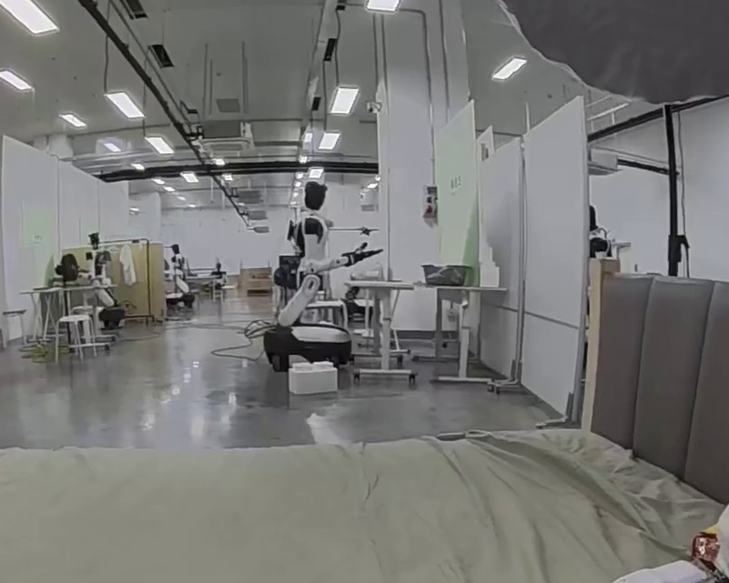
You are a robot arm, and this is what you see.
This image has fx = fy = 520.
(1) How far is the surface at (158, 356) away from the surface at (238, 246)? I need it in metres. Digits only.
Solution: 2.56
(2) Which of the surface at (238, 246) and the surface at (139, 403) is at the front, depth-wise?
Solution: surface at (139, 403)
(3) What's the depth to the surface at (270, 422)? I need it in metres. Digits only.
Solution: 2.82
(4) What's nearer the camera in this picture, the surface at (158, 356) or the surface at (227, 188)?
Solution: surface at (158, 356)
(5) How far is the surface at (449, 378) from where the picture was taken? I need it in metres. Digits only.
Solution: 3.89
